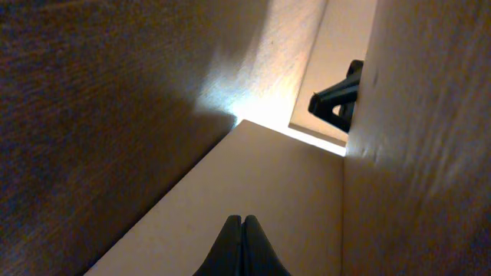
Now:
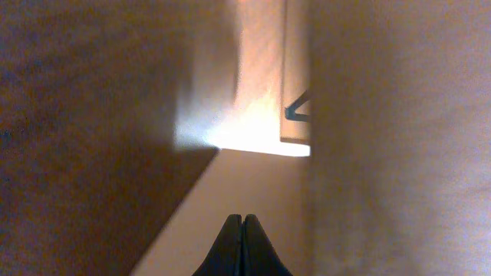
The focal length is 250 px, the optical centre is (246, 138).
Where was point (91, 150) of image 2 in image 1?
[96, 82]
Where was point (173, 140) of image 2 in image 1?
[197, 99]
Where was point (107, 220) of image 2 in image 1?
[99, 179]
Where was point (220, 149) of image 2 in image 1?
[239, 122]
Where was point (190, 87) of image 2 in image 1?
[229, 40]
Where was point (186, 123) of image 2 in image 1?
[215, 82]
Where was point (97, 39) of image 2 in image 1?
out of view
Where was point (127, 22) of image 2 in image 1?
out of view
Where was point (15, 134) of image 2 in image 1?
out of view
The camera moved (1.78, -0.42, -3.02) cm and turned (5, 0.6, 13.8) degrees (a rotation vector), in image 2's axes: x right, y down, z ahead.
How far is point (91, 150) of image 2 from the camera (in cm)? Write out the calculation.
Match in image 1: (96, 82)
Lens distortion: small
Without the rotation = (96, 82) rotated by (-5, -0.6, -13.8) degrees = (87, 141)
Disparity in y = 141 - 150 = -9 px, too small to triangulate
Depth ≈ 10.3 cm
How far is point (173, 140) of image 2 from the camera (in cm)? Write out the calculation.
Match in image 1: (197, 99)
Lens distortion: small
Without the rotation = (197, 99) rotated by (-5, -0.6, -13.8) degrees = (189, 134)
Disparity in x = 189 - 173 = 16 px
Pixels from centre = 189 - 246 = -57 px
Depth = (focal length * move right - pixels from centre * move ahead) / disparity = (250 * 1.78 - (-57) * (-3.02)) / 16 = (445 - 172.14) / 16 = 272.86 / 16 = 17.1 cm
